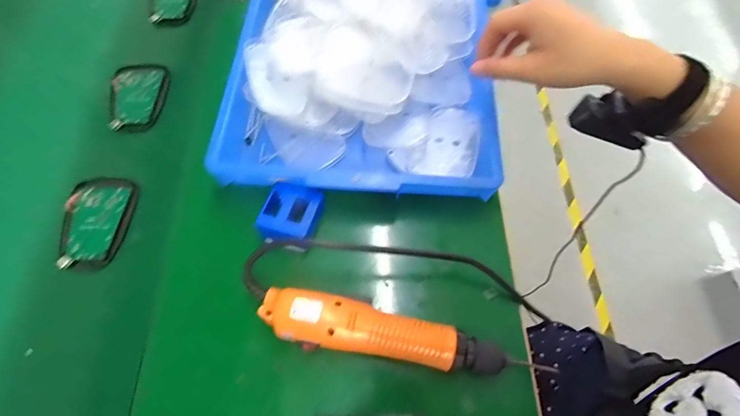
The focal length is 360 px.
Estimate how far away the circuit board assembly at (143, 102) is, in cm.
43.4
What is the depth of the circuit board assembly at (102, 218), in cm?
36.7
